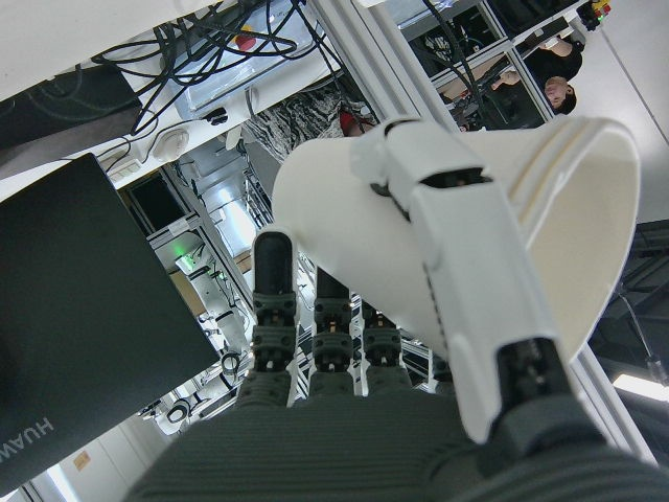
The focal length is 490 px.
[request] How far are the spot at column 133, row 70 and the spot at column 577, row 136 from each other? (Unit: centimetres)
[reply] 67.9
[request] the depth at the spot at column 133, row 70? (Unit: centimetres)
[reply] 66.0
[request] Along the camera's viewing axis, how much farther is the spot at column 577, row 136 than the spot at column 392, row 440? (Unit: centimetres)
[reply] 2.7
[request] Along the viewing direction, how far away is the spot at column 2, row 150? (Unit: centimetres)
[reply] 54.3
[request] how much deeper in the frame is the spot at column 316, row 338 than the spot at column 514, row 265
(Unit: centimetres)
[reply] 10.9
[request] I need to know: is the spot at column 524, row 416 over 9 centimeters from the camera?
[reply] No.
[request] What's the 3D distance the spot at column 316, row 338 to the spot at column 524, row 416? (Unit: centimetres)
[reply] 12.6
